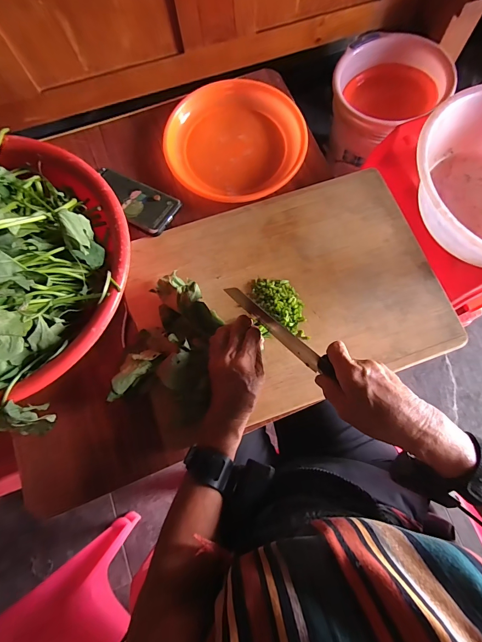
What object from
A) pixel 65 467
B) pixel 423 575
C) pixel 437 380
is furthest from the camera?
pixel 437 380

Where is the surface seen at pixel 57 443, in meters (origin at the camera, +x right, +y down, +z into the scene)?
(-0.237, 0.160, 0.431)

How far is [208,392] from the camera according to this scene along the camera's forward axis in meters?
0.42

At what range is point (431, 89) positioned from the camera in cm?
84.0

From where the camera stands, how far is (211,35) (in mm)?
766

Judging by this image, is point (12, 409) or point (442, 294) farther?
point (442, 294)

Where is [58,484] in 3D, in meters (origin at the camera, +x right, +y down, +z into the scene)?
(-0.229, 0.208, 0.419)

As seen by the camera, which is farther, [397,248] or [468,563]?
[397,248]

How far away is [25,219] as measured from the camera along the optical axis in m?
0.37

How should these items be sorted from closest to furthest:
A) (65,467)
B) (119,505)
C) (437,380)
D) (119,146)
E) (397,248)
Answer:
(65,467) < (397,248) < (119,146) < (119,505) < (437,380)

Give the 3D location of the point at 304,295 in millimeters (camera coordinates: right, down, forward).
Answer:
(93, -36, 466)

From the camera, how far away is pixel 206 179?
1.790ft

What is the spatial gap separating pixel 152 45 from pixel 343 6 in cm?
49.8

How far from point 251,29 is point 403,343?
83.1cm

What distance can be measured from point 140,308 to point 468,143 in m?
0.58

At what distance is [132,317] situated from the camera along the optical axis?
467mm

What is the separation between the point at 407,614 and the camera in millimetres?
186

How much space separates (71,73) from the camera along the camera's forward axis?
29.33 inches

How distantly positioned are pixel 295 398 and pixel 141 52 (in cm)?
82.7

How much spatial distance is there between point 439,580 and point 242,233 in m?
0.44

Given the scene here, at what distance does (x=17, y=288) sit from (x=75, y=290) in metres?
0.05

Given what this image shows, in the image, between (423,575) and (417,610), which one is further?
(423,575)

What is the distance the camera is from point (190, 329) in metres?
0.44
